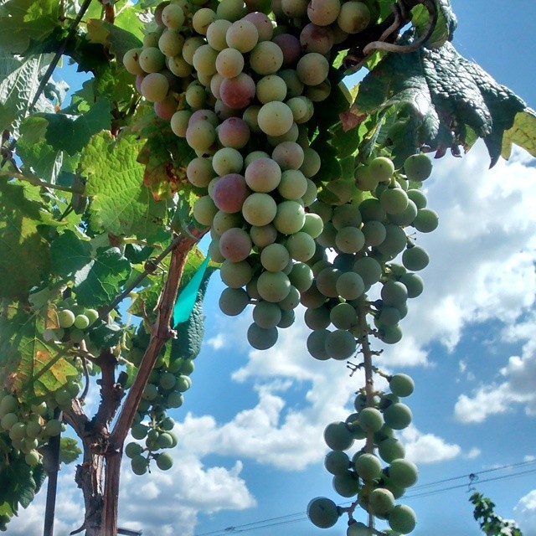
Measured from the camera, the teal plastic ribbon is 26.2 inches away.
Measured from the camera, the pink-tinged grape at [230, 193] is 15.7 inches away.
Between the spot at pixel [105, 353] and the grape cluster at [370, 462], the one that comes first in depth is the grape cluster at [370, 462].
The estimated depth of the spot at pixel [97, 344] from the camera is 33.4 inches.
